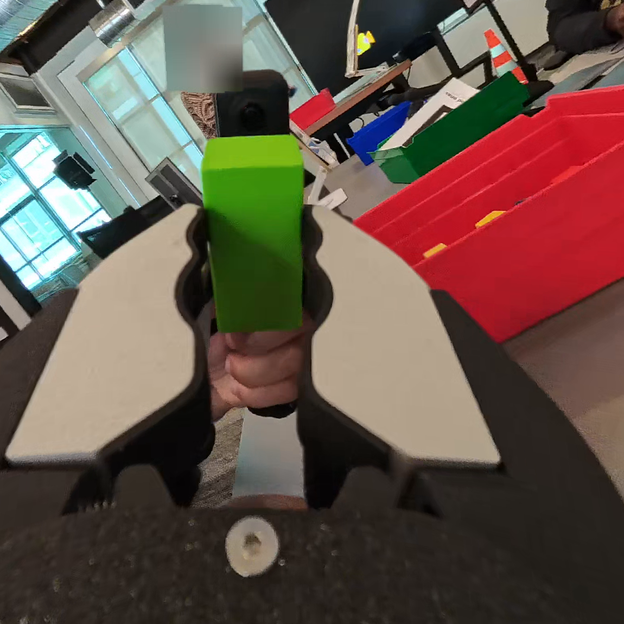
Query: What is the depth separation between the point at column 534, row 240 and the point at column 467, row 26, the farther of the two (metres)?
Result: The gap is 4.092 meters.
Query: Would you say the point at column 114, row 320 lies more than 0.045 meters from where the camera is?
Result: yes
Query: Would the point at column 564, row 236 be farther from the viewpoint than the point at column 571, row 145?
Result: no
Query: Measure the straight-line distance from the point at column 502, row 109 to the point at column 114, row 320. Use metres.
Result: Estimated: 1.041 meters.
